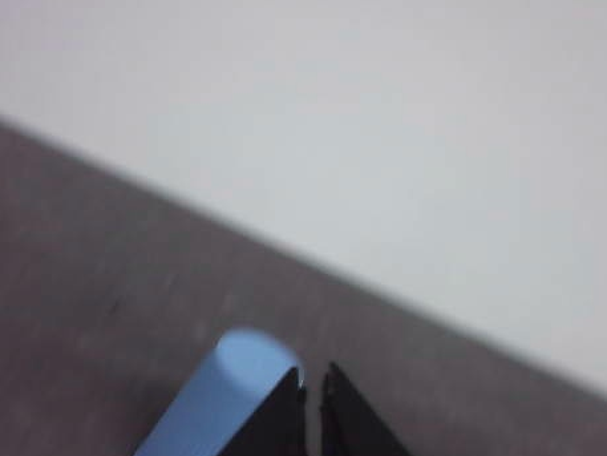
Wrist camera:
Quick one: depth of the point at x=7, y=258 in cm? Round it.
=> approx. 52 cm
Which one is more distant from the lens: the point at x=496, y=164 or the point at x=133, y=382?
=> the point at x=496, y=164
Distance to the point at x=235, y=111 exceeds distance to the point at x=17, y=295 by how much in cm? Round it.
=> approx. 26 cm
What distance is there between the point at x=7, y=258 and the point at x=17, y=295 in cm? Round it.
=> approx. 5 cm
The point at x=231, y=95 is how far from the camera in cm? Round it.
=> approx. 74 cm
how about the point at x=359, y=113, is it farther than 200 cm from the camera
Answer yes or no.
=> no
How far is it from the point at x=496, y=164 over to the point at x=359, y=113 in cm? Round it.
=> approx. 18 cm
